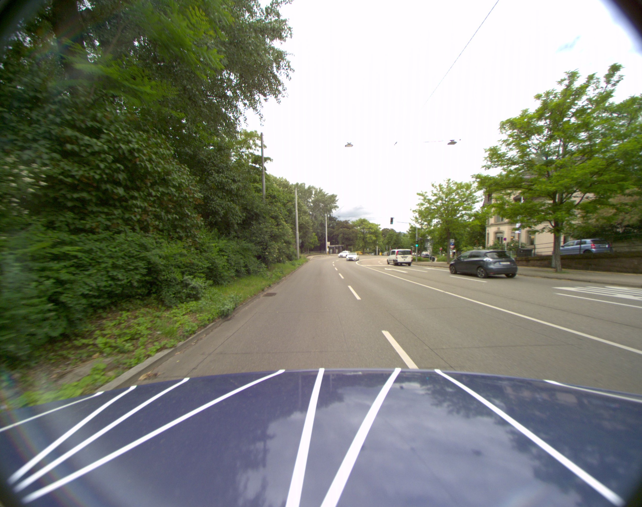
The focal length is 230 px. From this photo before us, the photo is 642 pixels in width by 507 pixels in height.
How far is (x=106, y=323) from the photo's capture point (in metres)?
4.00

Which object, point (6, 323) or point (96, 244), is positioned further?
point (96, 244)

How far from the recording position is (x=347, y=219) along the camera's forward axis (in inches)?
2789

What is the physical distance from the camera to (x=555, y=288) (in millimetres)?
9069

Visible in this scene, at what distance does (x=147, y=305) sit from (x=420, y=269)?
1952 centimetres

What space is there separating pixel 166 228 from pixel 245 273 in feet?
14.2

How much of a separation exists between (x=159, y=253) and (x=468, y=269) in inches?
577

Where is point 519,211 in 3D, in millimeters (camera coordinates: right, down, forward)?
(11431, -2564, 13098)

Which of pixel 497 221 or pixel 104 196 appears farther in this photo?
pixel 497 221

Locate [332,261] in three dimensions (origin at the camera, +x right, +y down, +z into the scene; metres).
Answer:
(1.59, 0.84, 36.95)

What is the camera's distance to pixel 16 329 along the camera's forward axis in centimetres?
232

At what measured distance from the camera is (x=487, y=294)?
8.22m

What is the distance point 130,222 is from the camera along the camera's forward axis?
14.8 ft

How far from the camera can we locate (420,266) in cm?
2439

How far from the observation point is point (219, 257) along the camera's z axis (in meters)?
8.14

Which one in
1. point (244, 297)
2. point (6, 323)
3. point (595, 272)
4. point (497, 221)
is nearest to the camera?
point (6, 323)

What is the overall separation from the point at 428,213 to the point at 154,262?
24.2 m

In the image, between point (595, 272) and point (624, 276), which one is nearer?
point (624, 276)

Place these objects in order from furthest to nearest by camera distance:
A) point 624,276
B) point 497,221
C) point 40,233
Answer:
point 497,221
point 624,276
point 40,233

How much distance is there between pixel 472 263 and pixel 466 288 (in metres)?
3.57

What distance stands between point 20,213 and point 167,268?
2234 mm

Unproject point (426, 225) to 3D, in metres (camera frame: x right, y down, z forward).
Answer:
(15.97, -4.58, 34.41)

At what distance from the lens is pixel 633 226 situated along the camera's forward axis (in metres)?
17.9
